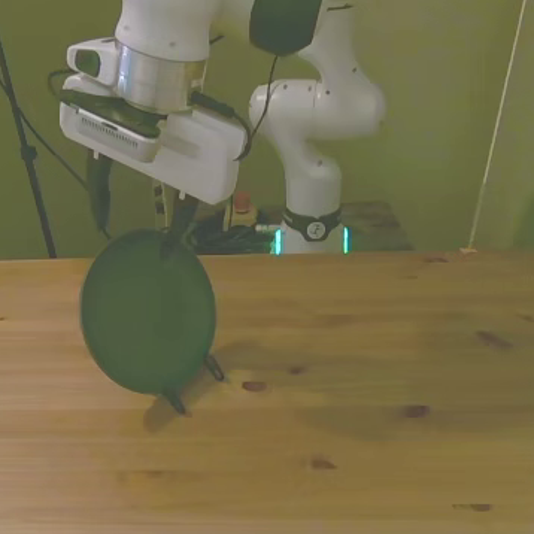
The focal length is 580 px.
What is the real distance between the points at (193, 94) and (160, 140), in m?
0.06
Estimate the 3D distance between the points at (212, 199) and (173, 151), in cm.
5.9
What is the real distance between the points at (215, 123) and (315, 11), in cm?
13.6
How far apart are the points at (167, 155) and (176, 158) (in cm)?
1.0
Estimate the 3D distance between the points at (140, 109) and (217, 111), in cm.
7.2
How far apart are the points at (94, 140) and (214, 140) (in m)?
0.14
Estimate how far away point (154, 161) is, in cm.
57.9
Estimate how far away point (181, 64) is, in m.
0.51
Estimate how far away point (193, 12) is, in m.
0.48
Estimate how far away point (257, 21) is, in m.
0.54
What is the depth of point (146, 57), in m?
0.50
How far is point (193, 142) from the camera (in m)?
0.55
